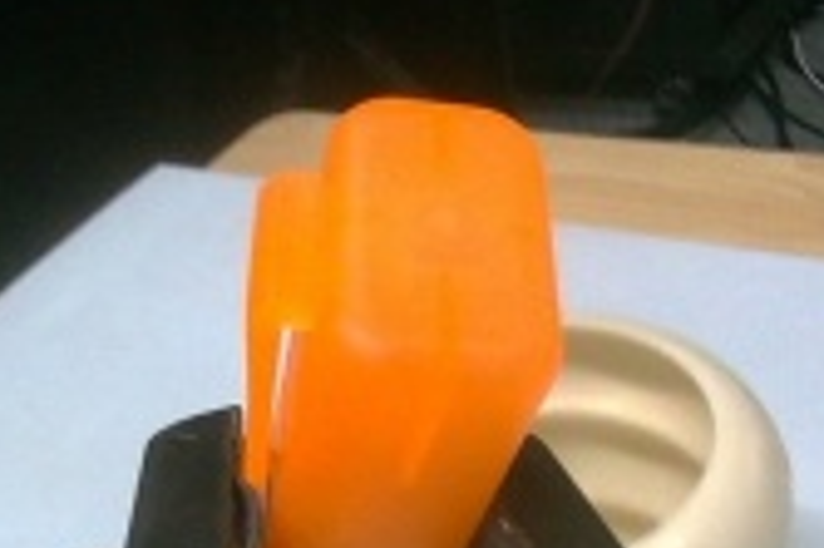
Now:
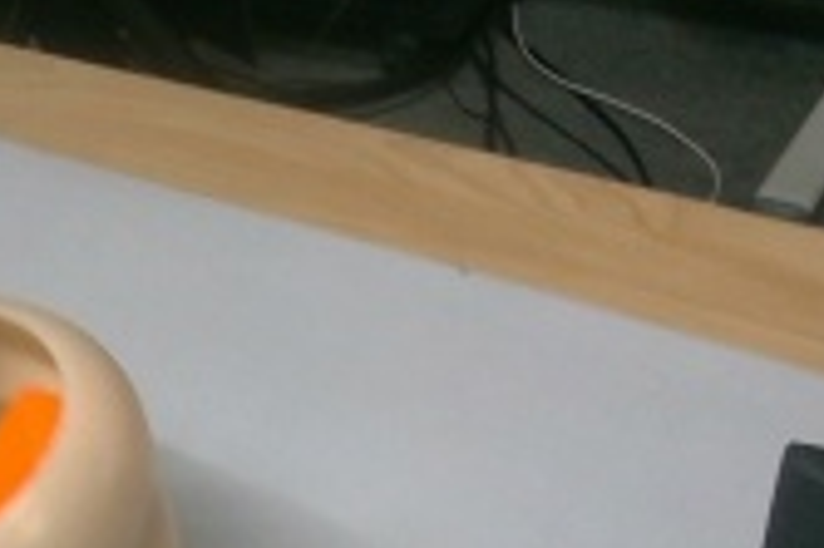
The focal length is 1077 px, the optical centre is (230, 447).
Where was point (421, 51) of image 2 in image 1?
[699, 92]
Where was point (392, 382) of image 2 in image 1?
out of view
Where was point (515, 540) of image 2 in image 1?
out of view
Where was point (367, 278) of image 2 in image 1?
out of view
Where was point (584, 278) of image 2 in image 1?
out of view
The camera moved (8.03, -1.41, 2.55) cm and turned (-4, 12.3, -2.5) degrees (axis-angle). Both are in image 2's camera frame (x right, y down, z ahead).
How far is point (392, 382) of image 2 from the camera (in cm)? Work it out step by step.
In image 1: out of view, so can't triangulate
Depth by eye ≈ 33.8 cm
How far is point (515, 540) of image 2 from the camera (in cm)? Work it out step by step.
In image 1: out of view, so can't triangulate
Depth by eye ≈ 29.0 cm
